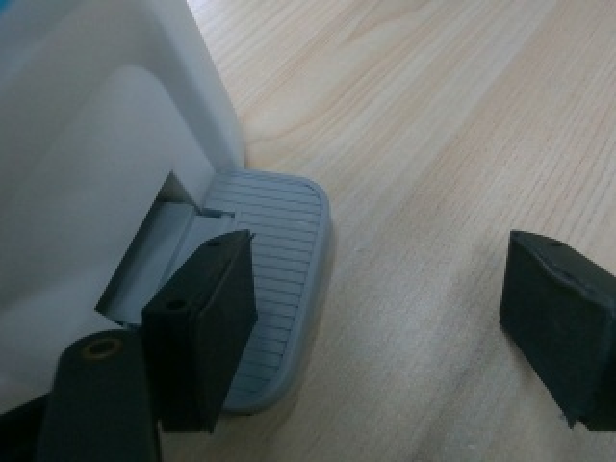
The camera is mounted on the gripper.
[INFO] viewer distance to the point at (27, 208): 0.08 m
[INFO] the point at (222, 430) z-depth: 0.10 m
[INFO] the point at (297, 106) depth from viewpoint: 0.17 m
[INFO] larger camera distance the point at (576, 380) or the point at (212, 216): the point at (212, 216)
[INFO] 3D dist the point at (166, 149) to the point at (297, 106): 0.07 m
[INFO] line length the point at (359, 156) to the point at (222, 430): 0.09 m
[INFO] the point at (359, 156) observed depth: 0.15 m
